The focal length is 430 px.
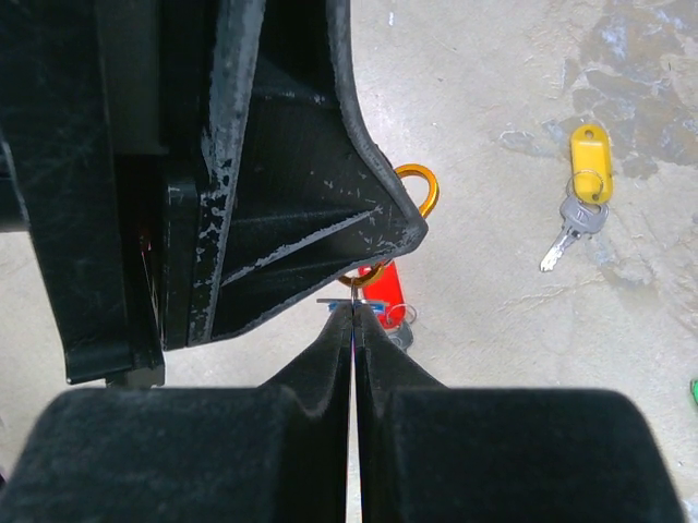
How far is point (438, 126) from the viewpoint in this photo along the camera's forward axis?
0.265 m

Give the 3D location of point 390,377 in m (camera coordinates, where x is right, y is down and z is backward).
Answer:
(0.007, 0.021, -0.083)

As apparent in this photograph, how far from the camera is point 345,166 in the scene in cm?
10.3

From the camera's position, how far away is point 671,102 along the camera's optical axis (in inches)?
9.98

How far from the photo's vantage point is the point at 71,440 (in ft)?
0.104

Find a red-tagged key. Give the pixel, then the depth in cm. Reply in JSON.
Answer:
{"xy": [385, 292], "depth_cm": 25.1}

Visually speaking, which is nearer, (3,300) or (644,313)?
(644,313)

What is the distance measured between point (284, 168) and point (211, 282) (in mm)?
29

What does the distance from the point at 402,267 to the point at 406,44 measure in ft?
0.475

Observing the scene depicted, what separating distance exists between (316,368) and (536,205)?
0.685ft

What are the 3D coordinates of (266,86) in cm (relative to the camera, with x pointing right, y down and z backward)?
(-1.5, -3.0, -7.2)

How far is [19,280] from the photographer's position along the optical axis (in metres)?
0.276

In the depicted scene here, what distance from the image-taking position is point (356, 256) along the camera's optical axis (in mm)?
130

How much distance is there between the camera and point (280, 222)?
101mm

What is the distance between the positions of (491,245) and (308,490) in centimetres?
22.4

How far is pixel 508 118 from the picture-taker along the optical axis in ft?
0.857

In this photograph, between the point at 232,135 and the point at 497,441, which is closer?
the point at 497,441

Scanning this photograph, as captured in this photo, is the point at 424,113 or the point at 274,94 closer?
the point at 274,94

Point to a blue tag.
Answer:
[333, 305]
